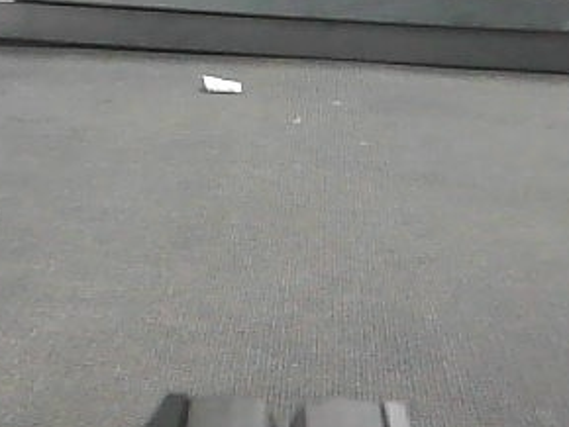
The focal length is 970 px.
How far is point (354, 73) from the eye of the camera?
93.5cm

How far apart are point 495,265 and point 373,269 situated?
6.9 centimetres

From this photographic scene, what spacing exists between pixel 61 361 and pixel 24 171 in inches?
10.20

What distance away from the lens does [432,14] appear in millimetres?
962

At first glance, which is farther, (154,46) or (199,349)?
(154,46)

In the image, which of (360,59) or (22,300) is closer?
(22,300)

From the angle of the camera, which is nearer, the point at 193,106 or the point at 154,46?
the point at 193,106

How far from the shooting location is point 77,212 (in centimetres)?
57.0

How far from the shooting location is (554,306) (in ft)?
1.590

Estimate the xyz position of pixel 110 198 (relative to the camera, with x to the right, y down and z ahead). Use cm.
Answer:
(-10.7, -0.9, 59.4)

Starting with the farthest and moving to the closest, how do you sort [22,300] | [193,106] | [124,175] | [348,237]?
[193,106] → [124,175] → [348,237] → [22,300]

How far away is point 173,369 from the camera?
405mm

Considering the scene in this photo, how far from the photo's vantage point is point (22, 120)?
0.746 metres

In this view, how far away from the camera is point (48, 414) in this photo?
1.204 ft

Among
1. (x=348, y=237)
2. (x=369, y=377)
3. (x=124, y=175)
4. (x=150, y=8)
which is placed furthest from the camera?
(x=150, y=8)

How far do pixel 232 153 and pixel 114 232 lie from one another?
0.539 feet

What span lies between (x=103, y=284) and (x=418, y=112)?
41.3 centimetres

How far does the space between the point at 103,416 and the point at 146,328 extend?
7.4 centimetres

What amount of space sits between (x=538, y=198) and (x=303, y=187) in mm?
153

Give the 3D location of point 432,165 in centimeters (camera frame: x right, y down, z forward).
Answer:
(10.4, -3.4, 68.6)

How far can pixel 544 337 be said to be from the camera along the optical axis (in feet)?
1.480

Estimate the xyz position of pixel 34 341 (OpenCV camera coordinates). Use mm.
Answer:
(-110, 56, 421)

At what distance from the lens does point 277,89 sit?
86.4cm
